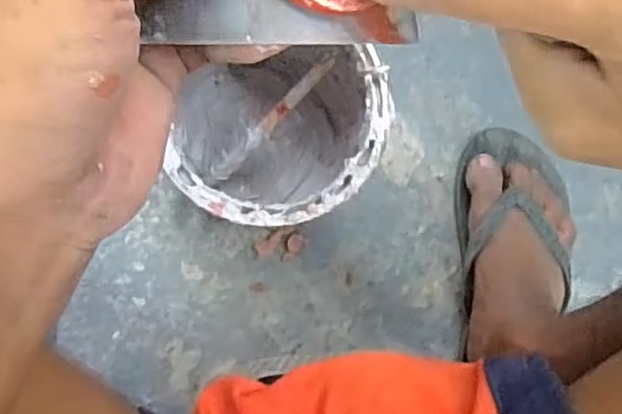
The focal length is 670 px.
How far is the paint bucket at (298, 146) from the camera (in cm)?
55.7
